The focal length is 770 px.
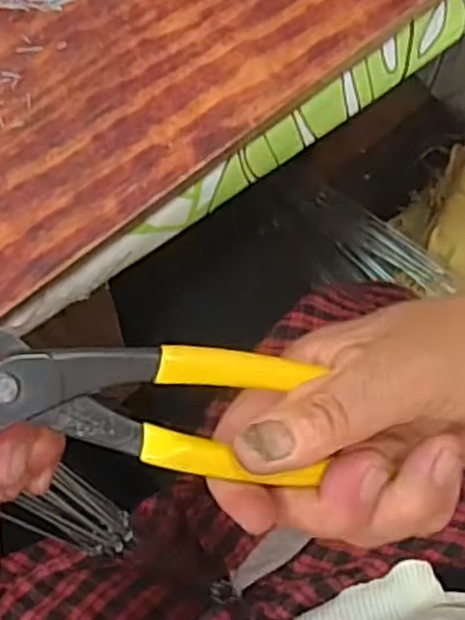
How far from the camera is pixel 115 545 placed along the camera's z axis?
15.35 inches

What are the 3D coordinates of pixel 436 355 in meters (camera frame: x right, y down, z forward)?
(0.063, 0.015, 0.241)

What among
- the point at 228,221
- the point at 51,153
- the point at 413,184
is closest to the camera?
the point at 51,153

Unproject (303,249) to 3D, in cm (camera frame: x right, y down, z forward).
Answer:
(9.2, -7.6, 102.9)

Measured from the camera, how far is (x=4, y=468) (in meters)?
0.263

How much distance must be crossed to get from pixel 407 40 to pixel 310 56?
0.061 metres

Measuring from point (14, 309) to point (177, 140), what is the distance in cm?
11.8

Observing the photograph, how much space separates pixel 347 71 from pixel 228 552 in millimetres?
326

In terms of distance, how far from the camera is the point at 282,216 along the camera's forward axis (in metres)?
1.037

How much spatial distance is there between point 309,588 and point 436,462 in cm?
26.3

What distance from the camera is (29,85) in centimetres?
40.6

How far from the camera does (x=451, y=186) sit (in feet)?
3.542

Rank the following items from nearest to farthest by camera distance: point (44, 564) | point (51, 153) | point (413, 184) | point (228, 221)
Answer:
point (51, 153), point (44, 564), point (228, 221), point (413, 184)

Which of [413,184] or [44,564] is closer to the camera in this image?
[44,564]

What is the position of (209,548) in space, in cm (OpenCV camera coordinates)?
(-1.7, 17.4, 54.4)

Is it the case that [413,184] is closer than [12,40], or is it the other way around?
[12,40]

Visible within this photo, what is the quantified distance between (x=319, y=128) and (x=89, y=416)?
24.3cm

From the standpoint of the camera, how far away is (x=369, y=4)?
409 mm

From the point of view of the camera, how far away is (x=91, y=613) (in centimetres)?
47.6

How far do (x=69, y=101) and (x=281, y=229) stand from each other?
0.648 metres

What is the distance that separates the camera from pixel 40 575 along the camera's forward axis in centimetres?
48.3

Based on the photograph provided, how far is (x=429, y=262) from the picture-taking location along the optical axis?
103.6 cm

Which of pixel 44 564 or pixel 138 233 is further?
pixel 44 564
